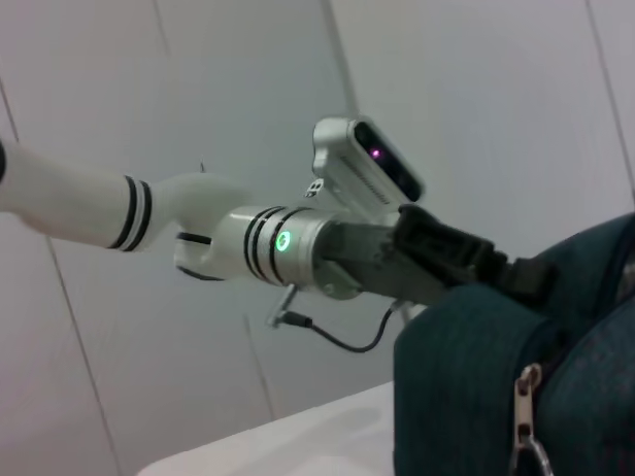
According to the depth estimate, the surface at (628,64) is 0.6 meters from the camera.
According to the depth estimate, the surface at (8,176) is 0.4 meters from the camera.
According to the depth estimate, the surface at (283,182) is 1.4 meters from the camera.
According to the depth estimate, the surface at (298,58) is 1.4 meters from the camera.
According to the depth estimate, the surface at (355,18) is 1.2 meters from the camera.
